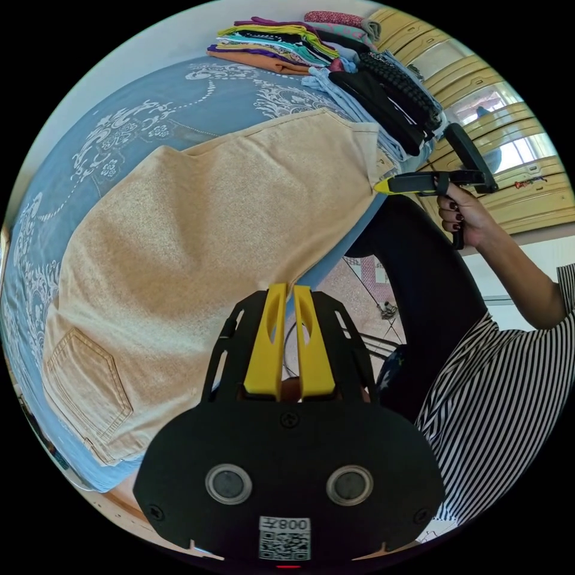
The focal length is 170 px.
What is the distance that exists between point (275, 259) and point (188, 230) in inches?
5.26

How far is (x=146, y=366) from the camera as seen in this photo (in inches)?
6.69

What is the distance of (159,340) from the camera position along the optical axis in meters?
0.180

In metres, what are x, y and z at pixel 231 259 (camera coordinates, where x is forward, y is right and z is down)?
(0.225, -0.082, -0.047)

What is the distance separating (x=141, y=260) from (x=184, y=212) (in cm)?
9.6

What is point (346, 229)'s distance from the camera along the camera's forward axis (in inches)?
12.07

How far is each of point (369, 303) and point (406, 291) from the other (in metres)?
0.882

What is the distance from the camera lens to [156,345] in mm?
178

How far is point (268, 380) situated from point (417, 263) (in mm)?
423

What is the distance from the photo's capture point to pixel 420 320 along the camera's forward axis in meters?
0.329

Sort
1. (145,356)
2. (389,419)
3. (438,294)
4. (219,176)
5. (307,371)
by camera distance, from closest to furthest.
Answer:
(389,419)
(307,371)
(145,356)
(219,176)
(438,294)

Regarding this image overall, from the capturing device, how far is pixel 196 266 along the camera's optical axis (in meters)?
0.208

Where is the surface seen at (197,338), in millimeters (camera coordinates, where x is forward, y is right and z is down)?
(201, -124, 61)

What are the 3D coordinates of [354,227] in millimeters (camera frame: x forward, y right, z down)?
(323, 134, -138)

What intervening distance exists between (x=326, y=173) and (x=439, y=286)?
0.345m

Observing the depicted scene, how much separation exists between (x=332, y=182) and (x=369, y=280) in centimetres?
104.0

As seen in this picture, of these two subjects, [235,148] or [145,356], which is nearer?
[145,356]

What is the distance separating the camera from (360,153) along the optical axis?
1.096ft

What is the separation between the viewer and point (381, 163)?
0.355 m

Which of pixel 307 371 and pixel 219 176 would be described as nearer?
pixel 307 371

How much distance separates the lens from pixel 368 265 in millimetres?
1178

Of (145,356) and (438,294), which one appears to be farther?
(438,294)

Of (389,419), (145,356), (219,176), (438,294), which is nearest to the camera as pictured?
(389,419)
